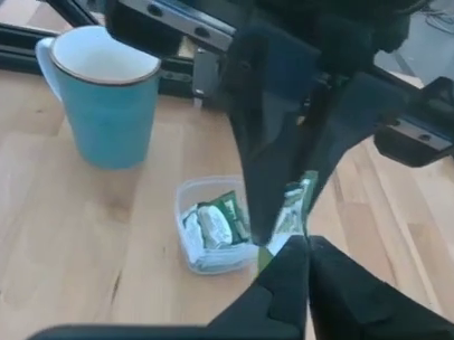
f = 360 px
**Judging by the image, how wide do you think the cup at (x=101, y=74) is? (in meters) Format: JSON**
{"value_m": 0.101}

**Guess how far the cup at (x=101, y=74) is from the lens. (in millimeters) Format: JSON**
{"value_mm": 318}

